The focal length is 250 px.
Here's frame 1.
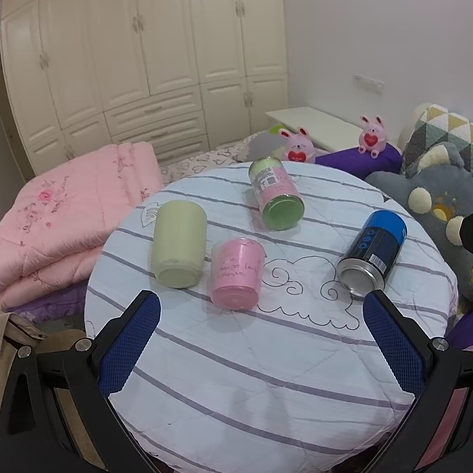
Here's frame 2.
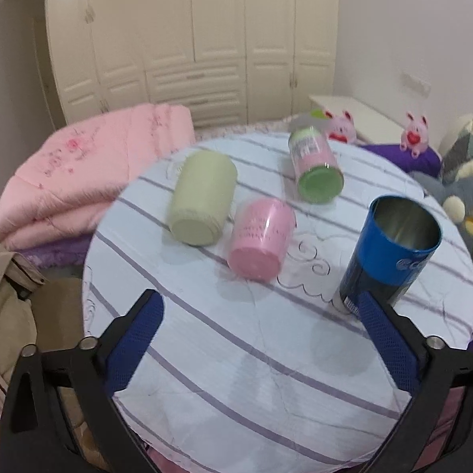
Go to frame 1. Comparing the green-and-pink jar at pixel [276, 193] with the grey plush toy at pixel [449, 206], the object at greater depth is the grey plush toy.
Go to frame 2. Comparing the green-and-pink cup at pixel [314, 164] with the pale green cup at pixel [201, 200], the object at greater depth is the green-and-pink cup.
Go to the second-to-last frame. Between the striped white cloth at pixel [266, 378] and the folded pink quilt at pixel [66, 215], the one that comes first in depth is the striped white cloth.
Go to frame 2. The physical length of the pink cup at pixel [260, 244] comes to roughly 89 millimetres.
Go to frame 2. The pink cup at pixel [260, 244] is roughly 58 millimetres across.
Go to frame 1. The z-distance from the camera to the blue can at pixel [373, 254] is 254 millimetres.
